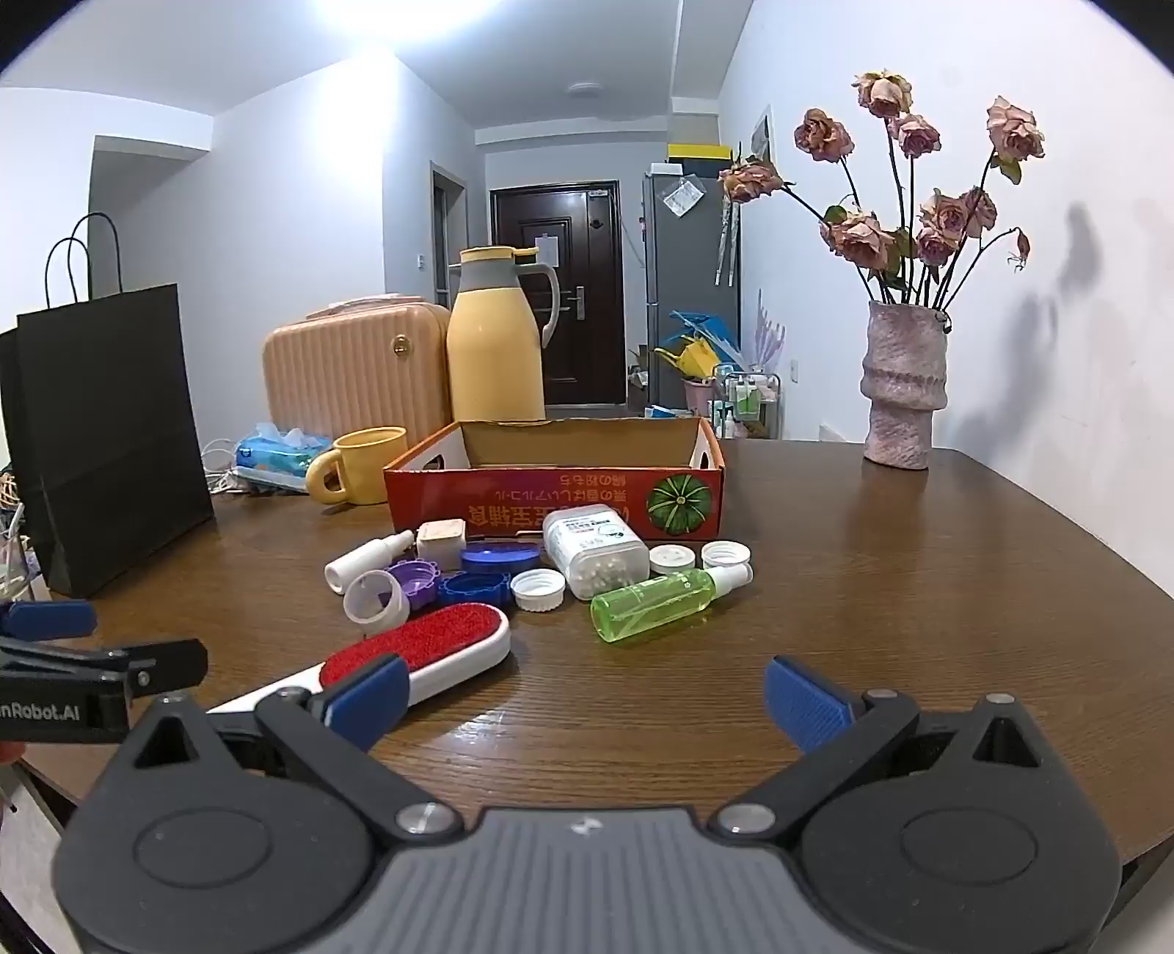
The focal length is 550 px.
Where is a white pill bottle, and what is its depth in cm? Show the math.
Location: (595, 547)
Endpoints: (553, 562), (634, 533)
Size in pixels = √((634 - 553)² + (562 - 533)²) = 86 px
True size ≈ 6.8 cm
Distance = focal length × true size / size in pixels = 550 × 6.8 / 86 = 43.5 cm
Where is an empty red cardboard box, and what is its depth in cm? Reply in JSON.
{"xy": [558, 500], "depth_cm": 50.7}
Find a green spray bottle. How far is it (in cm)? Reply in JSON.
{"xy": [665, 599], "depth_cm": 37.0}
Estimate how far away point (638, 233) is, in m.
4.370
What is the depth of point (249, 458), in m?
0.671
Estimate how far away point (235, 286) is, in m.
2.678
